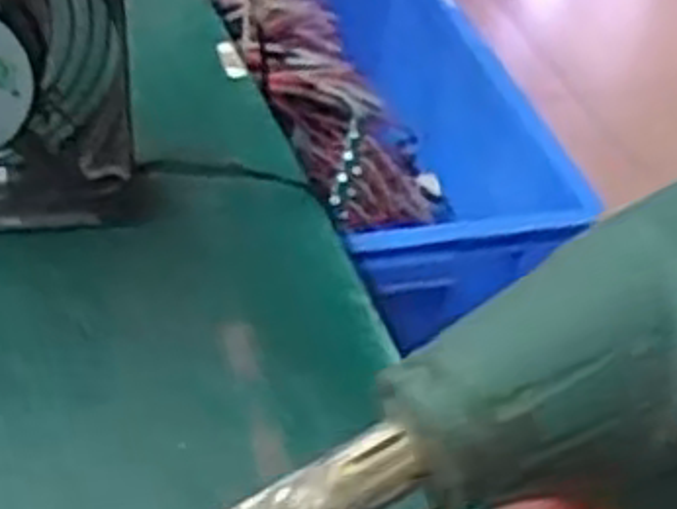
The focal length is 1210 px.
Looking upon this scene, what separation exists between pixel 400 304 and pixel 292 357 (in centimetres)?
60.9

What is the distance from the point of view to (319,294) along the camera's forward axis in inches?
15.35

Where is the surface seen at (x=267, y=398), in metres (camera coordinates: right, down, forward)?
(-0.021, 0.042, 0.355)

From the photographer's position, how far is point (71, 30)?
1.324 ft

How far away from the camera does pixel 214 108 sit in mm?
488

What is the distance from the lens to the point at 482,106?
1231mm

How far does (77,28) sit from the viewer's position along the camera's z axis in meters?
0.402

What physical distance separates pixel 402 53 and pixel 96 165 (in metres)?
0.890

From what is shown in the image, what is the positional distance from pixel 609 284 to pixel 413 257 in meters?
0.755

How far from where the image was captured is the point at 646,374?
0.198 metres

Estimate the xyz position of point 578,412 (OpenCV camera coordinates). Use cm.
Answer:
(3.8, 2.5, 19.6)

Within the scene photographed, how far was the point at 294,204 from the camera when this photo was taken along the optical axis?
42.4cm

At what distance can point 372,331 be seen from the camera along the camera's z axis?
379 mm

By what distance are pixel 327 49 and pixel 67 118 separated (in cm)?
88.4

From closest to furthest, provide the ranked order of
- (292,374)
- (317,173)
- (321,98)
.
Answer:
1. (292,374)
2. (317,173)
3. (321,98)

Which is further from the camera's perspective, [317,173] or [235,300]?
[317,173]

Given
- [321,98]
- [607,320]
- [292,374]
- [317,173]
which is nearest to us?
[607,320]

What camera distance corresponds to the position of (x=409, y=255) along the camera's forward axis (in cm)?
95.9

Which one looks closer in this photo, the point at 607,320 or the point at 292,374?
the point at 607,320

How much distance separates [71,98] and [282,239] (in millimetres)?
91

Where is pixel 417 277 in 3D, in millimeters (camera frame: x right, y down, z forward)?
(62, 18, 971)

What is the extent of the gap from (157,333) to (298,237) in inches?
2.66
